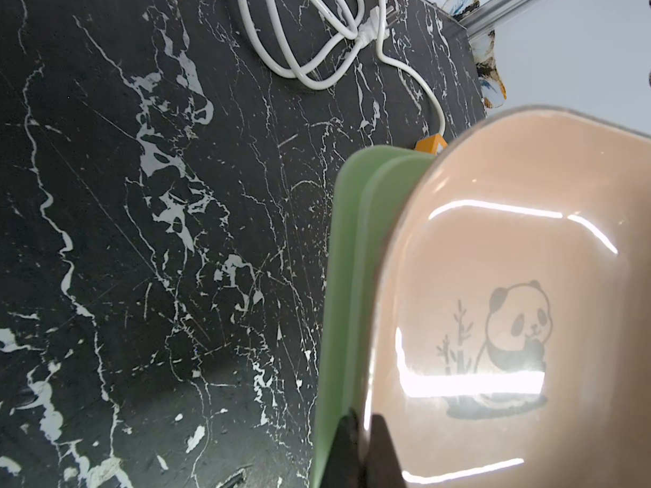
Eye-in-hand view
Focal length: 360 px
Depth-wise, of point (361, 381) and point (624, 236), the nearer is point (361, 381).
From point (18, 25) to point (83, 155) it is 0.07 metres.
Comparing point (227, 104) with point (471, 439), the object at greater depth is point (227, 104).
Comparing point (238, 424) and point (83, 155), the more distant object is point (238, 424).
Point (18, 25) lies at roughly 0.21 metres from the camera.
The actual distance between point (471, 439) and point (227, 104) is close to 0.27 metres.
